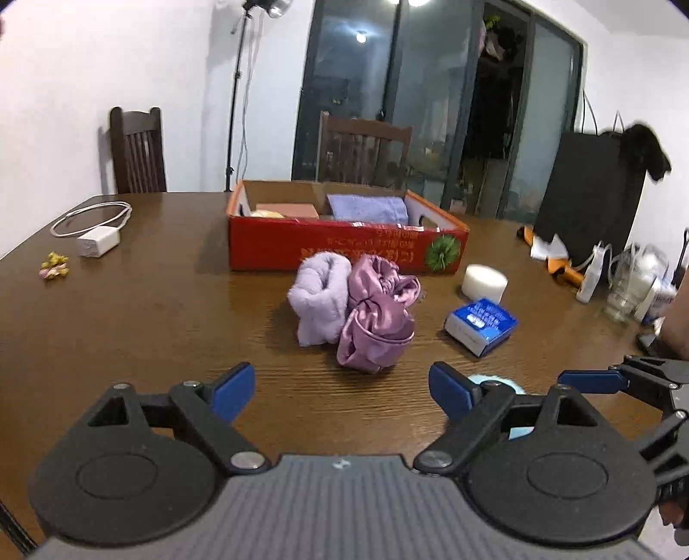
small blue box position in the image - (481, 326)
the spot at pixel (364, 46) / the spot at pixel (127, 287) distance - 212 centimetres
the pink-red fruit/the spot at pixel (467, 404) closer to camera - not in view
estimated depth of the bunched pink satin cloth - 25 centimetres
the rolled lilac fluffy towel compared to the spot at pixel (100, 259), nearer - the rolled lilac fluffy towel
